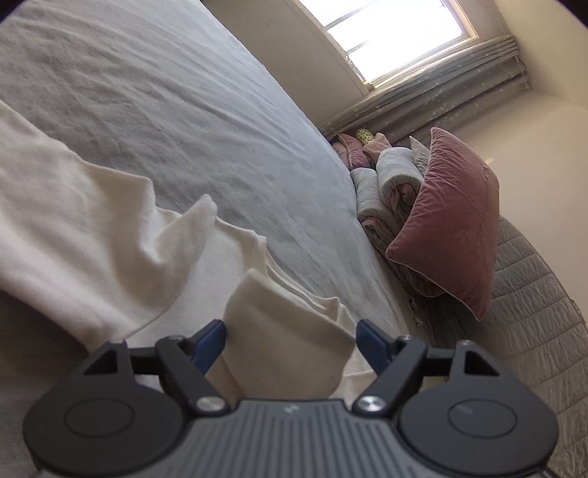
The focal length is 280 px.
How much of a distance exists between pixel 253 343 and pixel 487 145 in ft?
7.861

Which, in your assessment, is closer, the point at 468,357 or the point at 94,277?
the point at 468,357

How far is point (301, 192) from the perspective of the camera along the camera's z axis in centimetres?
50.8

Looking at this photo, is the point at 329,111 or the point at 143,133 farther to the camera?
the point at 329,111

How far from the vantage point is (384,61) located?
192.7cm

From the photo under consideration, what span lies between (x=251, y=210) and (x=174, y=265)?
6.58 inches

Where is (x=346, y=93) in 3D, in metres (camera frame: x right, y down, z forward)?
(0.469, -1.418, 2.015)

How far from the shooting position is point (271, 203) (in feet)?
1.208

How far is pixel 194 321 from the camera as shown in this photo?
16.3cm

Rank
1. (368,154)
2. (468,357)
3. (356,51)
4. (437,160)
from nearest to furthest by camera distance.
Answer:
(468,357) < (437,160) < (368,154) < (356,51)

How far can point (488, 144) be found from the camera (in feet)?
5.385

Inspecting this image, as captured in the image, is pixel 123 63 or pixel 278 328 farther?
pixel 123 63

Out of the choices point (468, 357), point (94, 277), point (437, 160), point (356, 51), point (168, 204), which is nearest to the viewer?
point (468, 357)

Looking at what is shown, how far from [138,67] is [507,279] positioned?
4.476 feet

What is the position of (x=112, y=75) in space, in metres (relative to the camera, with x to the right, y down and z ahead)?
(-0.185, -0.190, 0.190)

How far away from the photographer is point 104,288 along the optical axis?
0.391 ft

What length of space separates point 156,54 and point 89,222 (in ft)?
1.080

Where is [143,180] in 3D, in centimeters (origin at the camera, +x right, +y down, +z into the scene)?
(-9.9, -5.3, 16.1)

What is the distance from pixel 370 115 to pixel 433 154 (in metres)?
1.352

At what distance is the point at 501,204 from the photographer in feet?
4.146

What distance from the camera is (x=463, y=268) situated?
2.328ft

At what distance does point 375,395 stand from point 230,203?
24.9 centimetres

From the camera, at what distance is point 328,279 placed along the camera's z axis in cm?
40.6
